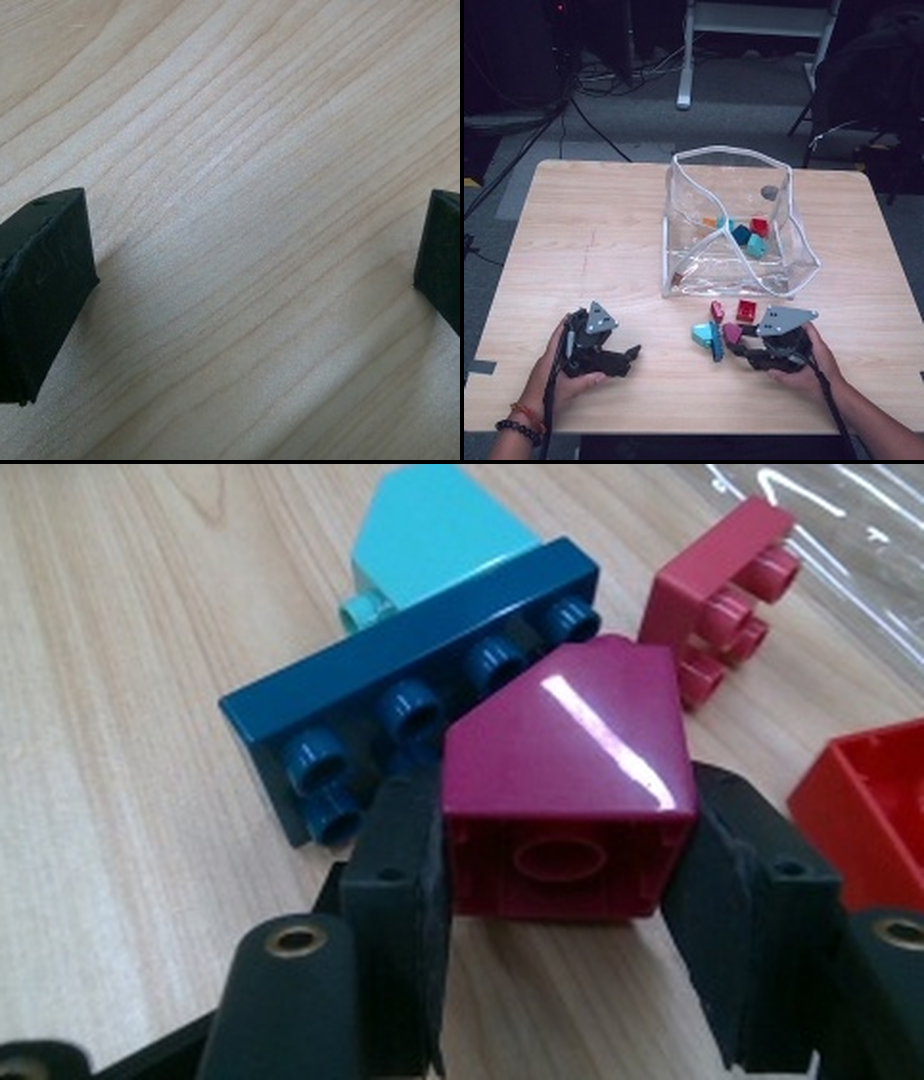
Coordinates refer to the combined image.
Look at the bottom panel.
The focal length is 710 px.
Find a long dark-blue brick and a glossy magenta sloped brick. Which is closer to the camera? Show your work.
Long dark-blue brick: at (415, 697), depth ≈ 10.4 cm
Glossy magenta sloped brick: at (567, 781), depth ≈ 7.9 cm
Depths: 7.9 < 10.4
Closer: glossy magenta sloped brick
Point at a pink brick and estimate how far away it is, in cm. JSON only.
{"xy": [720, 586], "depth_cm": 11.6}
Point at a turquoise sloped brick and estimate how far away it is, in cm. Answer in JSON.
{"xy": [441, 530], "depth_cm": 12.0}
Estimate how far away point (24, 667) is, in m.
0.14
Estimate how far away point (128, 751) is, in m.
0.13
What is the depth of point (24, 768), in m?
0.13
